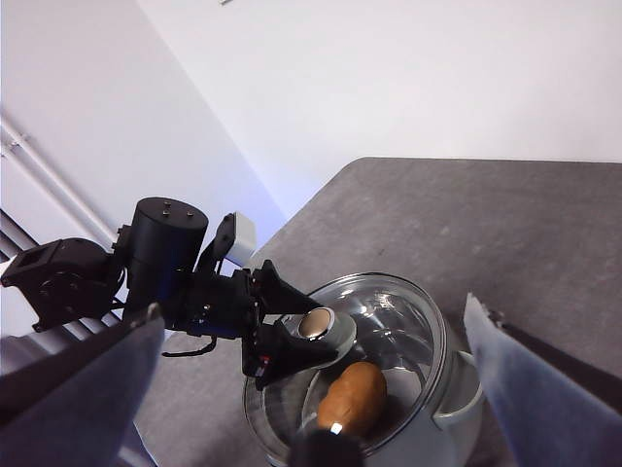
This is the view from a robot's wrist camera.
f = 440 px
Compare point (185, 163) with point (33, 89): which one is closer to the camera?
point (33, 89)

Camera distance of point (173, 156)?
1.53 m

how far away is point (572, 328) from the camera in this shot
0.52 m

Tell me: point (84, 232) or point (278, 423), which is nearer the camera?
point (278, 423)

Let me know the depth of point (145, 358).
0.11 m

